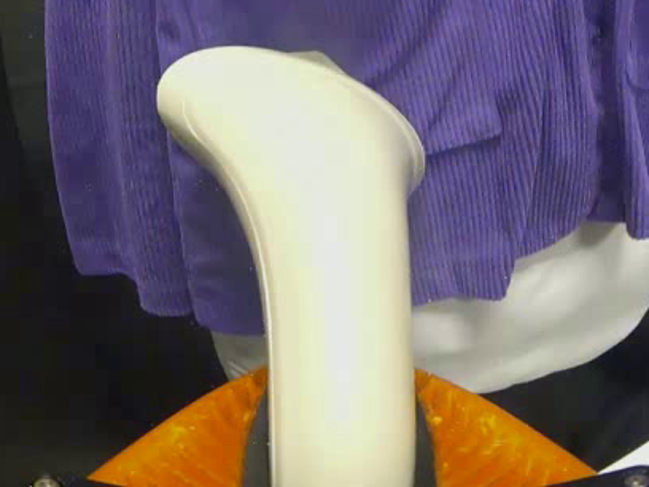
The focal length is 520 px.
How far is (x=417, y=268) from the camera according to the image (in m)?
0.252

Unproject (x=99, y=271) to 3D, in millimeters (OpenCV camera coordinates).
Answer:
(-129, 23, 283)

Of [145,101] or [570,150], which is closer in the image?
[145,101]

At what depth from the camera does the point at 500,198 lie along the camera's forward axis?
0.775 ft

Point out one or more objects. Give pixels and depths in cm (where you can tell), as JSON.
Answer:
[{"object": "white garment", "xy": [563, 311], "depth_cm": 30.5}, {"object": "steamer", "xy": [325, 319]}]

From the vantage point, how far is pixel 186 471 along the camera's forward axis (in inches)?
3.79

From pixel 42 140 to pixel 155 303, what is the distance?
57.2 centimetres

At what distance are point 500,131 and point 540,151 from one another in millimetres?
27

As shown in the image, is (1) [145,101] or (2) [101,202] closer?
(1) [145,101]

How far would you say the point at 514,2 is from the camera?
19.5 centimetres

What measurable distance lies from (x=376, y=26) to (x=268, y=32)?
0.151 ft

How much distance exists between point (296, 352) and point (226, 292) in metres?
0.133

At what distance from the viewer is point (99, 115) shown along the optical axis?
0.219m

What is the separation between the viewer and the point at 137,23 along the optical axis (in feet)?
0.594

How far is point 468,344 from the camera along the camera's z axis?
0.990 ft

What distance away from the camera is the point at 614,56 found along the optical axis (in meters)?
0.211

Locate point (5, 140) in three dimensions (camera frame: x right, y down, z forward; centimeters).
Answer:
(-19.0, -6.0, 26.2)

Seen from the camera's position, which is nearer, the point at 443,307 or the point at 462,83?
the point at 462,83
